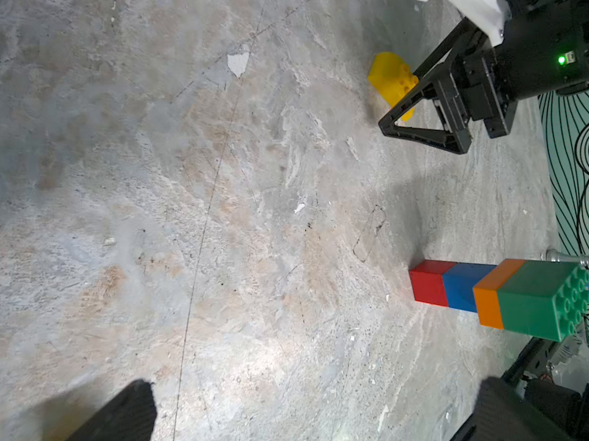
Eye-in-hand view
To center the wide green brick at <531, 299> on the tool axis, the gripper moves 0.159 m to the right and 0.079 m down.
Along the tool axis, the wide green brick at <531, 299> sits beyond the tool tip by 0.122 m.
